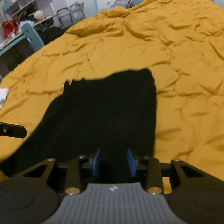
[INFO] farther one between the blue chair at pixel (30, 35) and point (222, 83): The blue chair at pixel (30, 35).
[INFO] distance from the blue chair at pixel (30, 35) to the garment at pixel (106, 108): 139.3 cm.
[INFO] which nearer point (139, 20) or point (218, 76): Point (218, 76).
